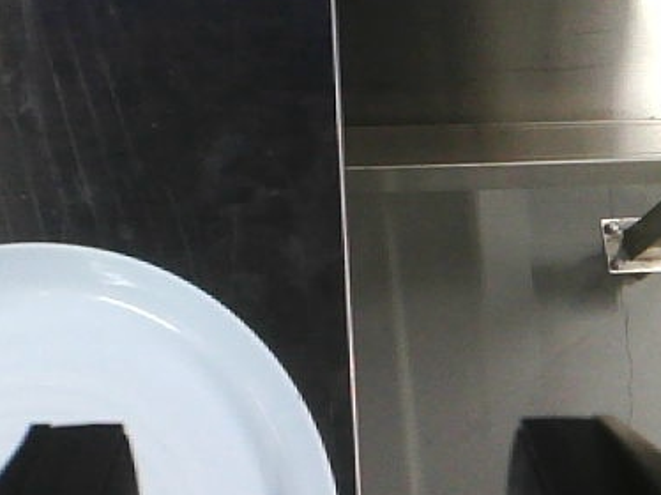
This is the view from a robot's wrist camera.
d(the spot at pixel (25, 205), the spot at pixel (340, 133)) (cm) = 10.9
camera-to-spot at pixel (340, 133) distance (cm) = 30.7
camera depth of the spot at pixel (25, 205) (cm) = 29.0
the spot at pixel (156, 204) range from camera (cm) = 29.2
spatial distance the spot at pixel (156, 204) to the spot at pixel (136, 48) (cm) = 6.1
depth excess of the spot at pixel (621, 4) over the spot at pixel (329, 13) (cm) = 50.8
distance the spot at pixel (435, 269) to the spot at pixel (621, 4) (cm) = 43.0
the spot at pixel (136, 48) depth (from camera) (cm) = 31.2
